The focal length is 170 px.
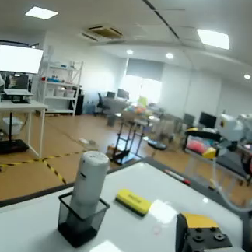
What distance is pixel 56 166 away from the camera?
1.946m

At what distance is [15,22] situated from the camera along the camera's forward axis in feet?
9.808

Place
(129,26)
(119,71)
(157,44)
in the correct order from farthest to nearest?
(119,71) > (157,44) > (129,26)

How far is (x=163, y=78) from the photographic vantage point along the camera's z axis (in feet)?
16.669

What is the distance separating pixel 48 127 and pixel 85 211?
3477 mm

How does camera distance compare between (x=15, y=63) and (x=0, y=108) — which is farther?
(x=15, y=63)

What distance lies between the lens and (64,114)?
15.936 feet

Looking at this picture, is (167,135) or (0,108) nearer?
(0,108)

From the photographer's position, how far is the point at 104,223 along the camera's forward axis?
358 millimetres

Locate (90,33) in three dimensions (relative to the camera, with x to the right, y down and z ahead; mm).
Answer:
(-812, -2621, 4021)

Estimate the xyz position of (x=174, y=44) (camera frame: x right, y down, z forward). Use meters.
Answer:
(1.310, -1.999, 3.640)

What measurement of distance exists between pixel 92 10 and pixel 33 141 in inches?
108.41

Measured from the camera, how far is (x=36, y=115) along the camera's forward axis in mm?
3970

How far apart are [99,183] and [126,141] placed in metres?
2.299

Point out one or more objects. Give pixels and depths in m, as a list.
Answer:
- probe (87, 183): 0.255 m

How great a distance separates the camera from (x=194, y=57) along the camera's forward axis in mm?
3825

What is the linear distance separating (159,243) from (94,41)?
5.542m

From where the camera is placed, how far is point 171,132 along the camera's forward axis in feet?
12.980
